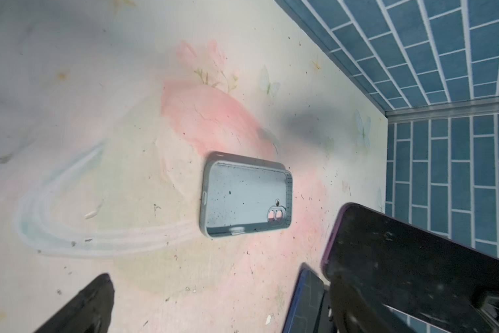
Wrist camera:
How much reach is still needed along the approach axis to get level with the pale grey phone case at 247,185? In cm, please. About 16.1 centimeters along the axis.
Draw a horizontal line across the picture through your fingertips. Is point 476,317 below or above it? In the picture, point 476,317 is below the fingertips.
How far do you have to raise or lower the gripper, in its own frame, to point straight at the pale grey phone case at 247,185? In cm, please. It's 6.4 centimeters down.
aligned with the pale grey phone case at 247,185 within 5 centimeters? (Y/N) N.
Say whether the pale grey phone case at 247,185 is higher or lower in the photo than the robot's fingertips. The pale grey phone case at 247,185 is higher in the photo.
